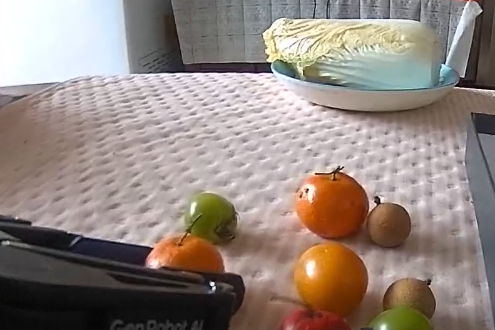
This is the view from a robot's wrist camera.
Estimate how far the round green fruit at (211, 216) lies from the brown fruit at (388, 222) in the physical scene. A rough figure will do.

about 0.09 m

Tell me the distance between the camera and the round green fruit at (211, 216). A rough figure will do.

about 0.24 m

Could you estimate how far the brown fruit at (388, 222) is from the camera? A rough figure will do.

about 0.24 m

